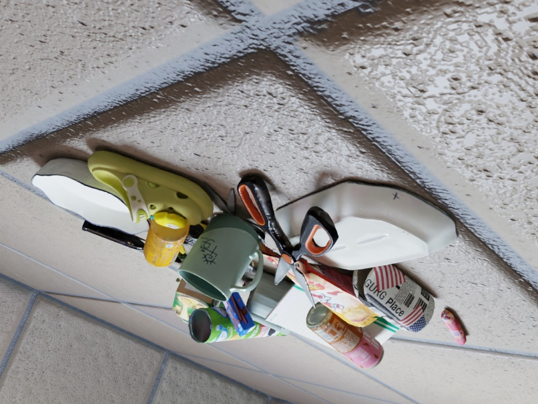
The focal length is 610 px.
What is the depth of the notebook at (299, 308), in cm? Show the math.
Edge pixels: (278, 303), (384, 343)
Real size parallel to the image plane ≈ 19.8 cm
Size in the image = sqrt((384 - 278)^2 + (343 - 303)^2) = 113 px
Depth = focal length * real size / size in the image = 610 * 19.8 / 113 = 106.9 cm
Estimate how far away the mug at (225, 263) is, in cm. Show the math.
Edge pixels: (250, 223), (203, 293)
Real size parallel to the image plane ≈ 12.1 cm
Size in the image = sqrt((250 - 203)^2 + (293 - 223)^2) = 84 px
Depth = focal length * real size / size in the image = 610 * 12.1 / 84 = 87.9 cm
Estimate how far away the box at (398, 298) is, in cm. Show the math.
Edge pixels: (354, 270), (428, 322)
Real size parallel to the image plane ≈ 13.2 cm
Size in the image = sqrt((428 - 354)^2 + (322 - 270)^2) = 90 px
Depth = focal length * real size / size in the image = 610 * 13.2 / 90 = 89.5 cm
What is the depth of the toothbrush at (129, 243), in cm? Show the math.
Edge pixels: (82, 225), (185, 257)
Real size parallel to the image plane ≈ 22.0 cm
Size in the image = sqrt((185 - 82)^2 + (257 - 225)^2) = 108 px
Depth = focal length * real size / size in the image = 610 * 22.0 / 108 = 124.3 cm
